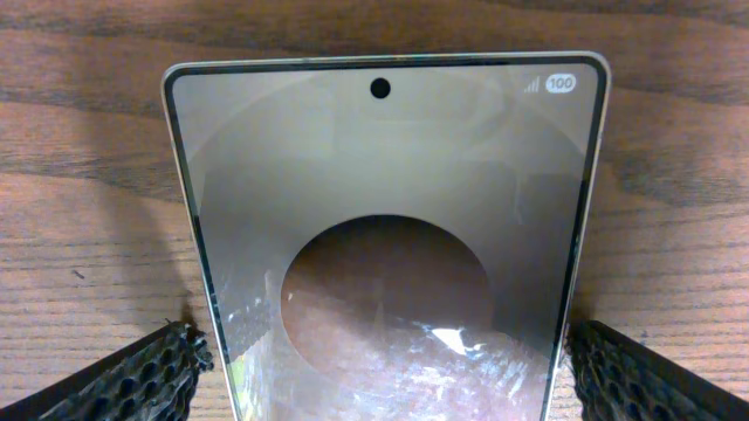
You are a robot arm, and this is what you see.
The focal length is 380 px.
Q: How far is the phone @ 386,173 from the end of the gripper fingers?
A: From the end effector fingertips to the phone @ 386,173 it is 0.045 meters.
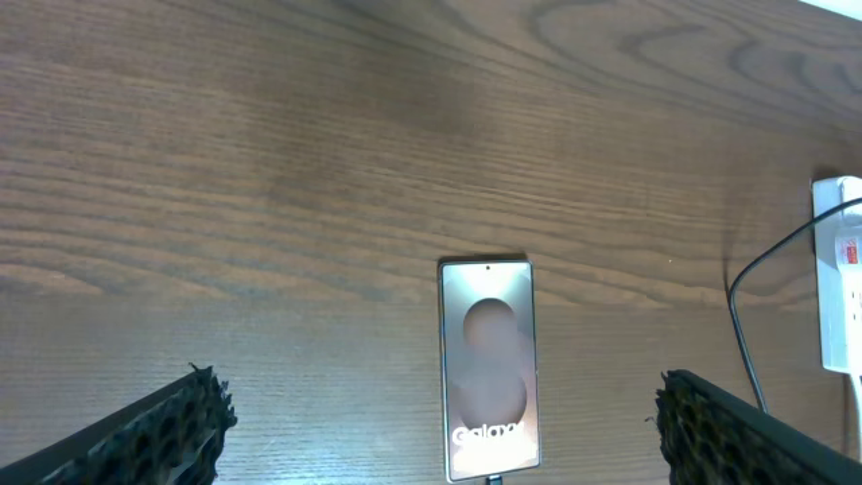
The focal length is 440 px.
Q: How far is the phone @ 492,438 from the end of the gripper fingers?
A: From the end effector fingertips to the phone @ 492,438 it is 0.263 meters.
